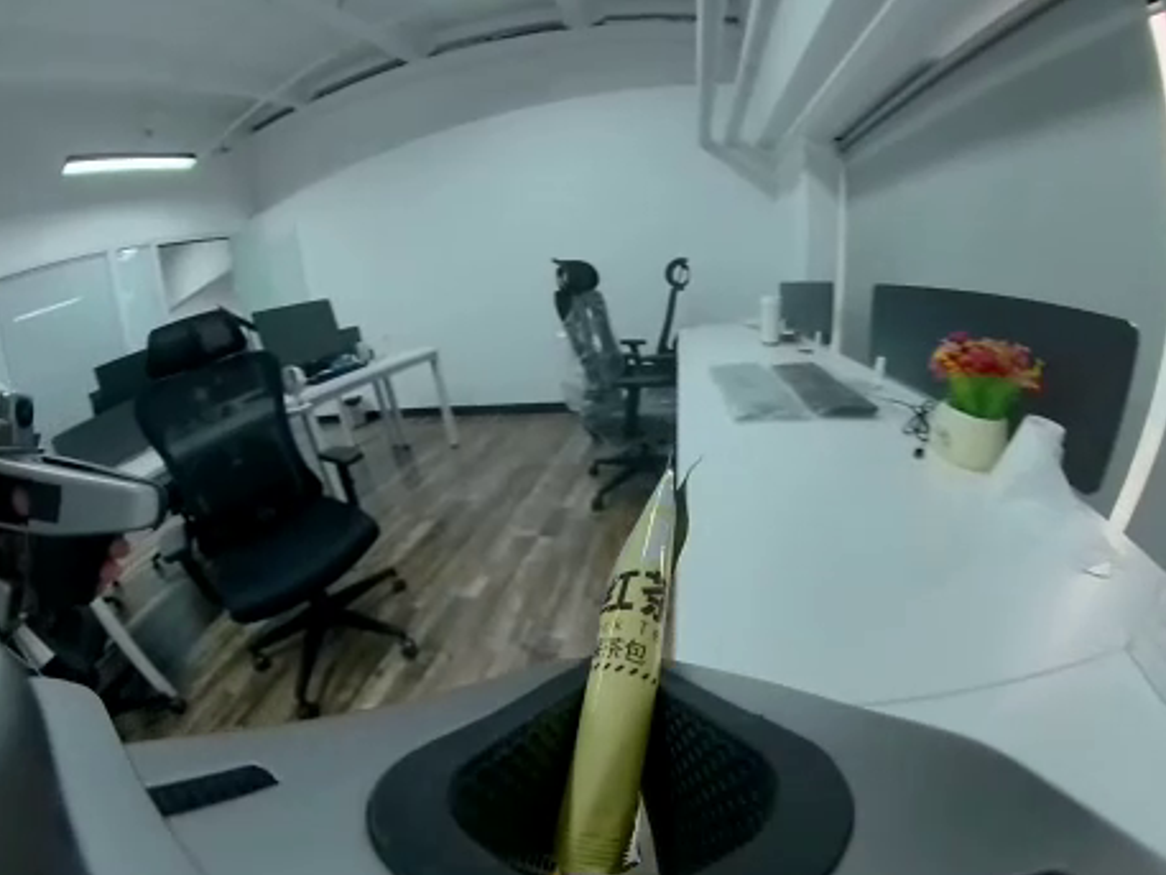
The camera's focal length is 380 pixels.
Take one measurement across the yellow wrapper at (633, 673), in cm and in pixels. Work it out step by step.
Physical span ≈ 1.6 cm
Opposite edges: (592, 665), (658, 678)
Span in the image = √((658 − 592)² + (678 − 665)²) = 67 px
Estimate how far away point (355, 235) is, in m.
2.755
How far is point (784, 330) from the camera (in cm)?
159.3
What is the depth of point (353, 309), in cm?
306.7
